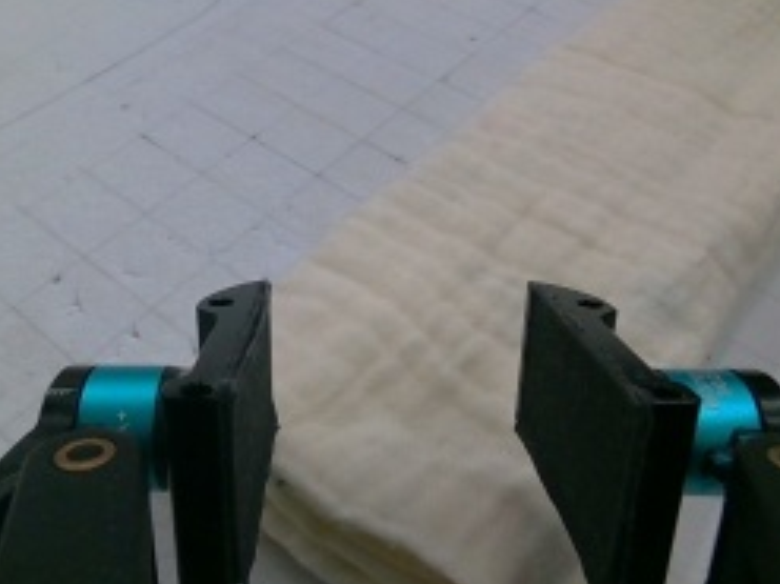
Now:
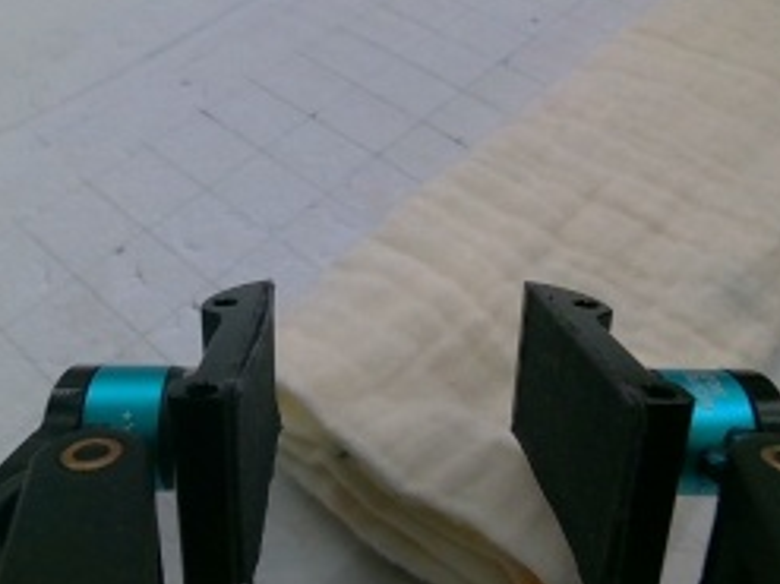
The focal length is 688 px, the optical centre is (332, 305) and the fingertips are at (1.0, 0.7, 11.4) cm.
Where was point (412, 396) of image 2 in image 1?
[349, 419]
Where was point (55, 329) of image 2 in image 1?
out of view
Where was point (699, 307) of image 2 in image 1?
[630, 319]
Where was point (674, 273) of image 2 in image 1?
[606, 286]
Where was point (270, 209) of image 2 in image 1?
[210, 233]
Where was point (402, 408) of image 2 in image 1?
[338, 433]
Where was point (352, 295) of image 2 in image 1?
[290, 319]
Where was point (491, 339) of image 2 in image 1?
[428, 359]
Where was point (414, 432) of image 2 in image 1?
[350, 456]
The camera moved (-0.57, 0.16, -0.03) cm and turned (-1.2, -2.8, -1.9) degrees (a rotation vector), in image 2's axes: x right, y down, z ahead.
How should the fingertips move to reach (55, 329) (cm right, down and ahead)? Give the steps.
Match in image 1: out of view, so can't triangulate
Depth ≈ 14.7 cm
Right of the camera = (x - centre x) · depth / focal length = (55 - 332) · 14.7 / 688 = -5.9 cm
Down from the camera = (y - centre y) · depth / focal length = (329 - 305) · 14.7 / 688 = 0.5 cm
From the fingertips = (right, down, depth) - fingertips = (-5.9, 0.5, 14.7) - (1.0, 0.7, 11.4) = (-6.9, -0.2, 3.3) cm
If I closed now, would that point be between the fingertips? no
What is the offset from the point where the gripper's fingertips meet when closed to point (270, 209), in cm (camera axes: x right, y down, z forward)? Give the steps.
Match in image 1: (210, 233)
Lens distortion: small
With the camera's turn undone = (210, 233) rotated by (1.2, 2.8, 1.9) degrees = (247, 216)
Disparity in x = 247 - 270 = -23 px
Pixels from centre = 247 - 332 = -85 px
Depth = (focal length · move right - pixels from centre · move ahead) / disparity = (688 · (-0.57) - (-85) · (-0.03)) / (-23) = (-392.16 - 2.55) / (-23) = -394.71 / (-23) = 17.2 cm
Right of the camera = (x - centre x) · depth / focal length = (270 - 332) · 17.2 / 688 = -1.5 cm
Down from the camera = (y - centre y) · depth / focal length = (209 - 305) · 17.2 / 688 = -2.4 cm
From the fingertips = (right, down, depth) - fingertips = (-1.5, -2.4, 17.2) - (1.0, 0.7, 11.4) = (-2.5, -3.1, 5.8) cm
If I closed now, would that point be between the fingertips? no
